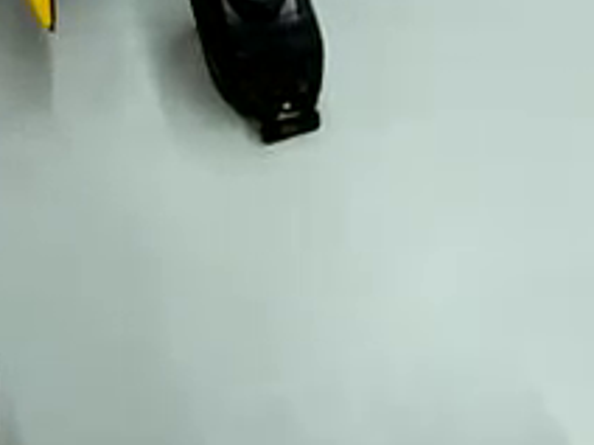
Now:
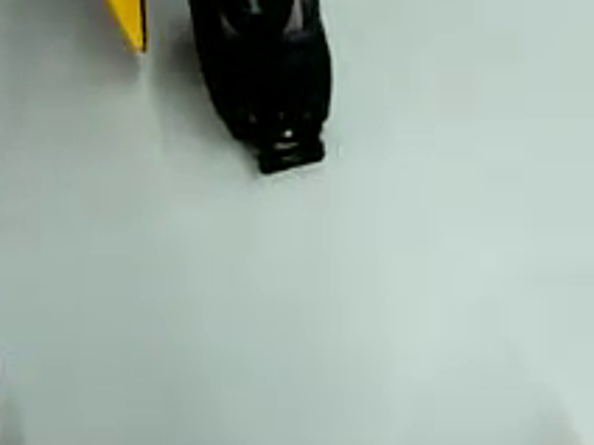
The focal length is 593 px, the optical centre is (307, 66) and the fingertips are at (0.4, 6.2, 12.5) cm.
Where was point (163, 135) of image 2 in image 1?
[167, 118]
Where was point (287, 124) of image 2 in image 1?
[284, 98]
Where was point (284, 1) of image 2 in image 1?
out of view
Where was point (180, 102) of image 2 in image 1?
[180, 87]
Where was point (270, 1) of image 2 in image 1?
out of view
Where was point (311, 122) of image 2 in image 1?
[307, 94]
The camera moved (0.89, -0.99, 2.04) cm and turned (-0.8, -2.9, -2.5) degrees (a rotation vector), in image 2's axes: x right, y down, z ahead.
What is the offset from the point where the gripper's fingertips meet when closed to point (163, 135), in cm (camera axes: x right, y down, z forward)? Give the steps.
Same point in image 1: (167, 118)
Lens distortion: small
Without the rotation = (167, 118) rotated by (0.8, 2.9, 2.5) degrees = (197, 104)
Disparity in x = 197 − 163 = 34 px
Pixels from centre = 197 − 307 = -110 px
Depth = (focal length × move right − pixels from centre × move ahead) / disparity = (593 × 0.89 − (-110) × 2.04) / 34 = (527.77 − (-224.4)) / 34 = 752.17 / 34 = 22.1 cm
Right of the camera ≈ -5.5 cm
Down from the camera ≈ 2.7 cm
Offset = (right, down, depth) − fingertips = (-5.5, 2.7, 22.1) − (0.4, 6.2, 12.5) = (-5.9, -3.5, 9.6) cm
Between the fingers? no
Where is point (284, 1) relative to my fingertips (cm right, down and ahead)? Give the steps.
Same point in image 1: out of view, so can't triangulate
Estimated depth ≈ 19.3 cm
Right of the camera = (x − centre x) × depth / focal length = (284 − 307) × 19.3 / 593 = -0.7 cm
Down from the camera = (y − centre y) × depth / focal length = (1 − 66) × 19.3 / 593 = -2.1 cm
Offset = (right, down, depth) − fingertips = (-0.7, -2.1, 19.3) − (0.4, 6.2, 12.5) = (-1.1, -8.3, 6.8) cm
Between the fingers? no
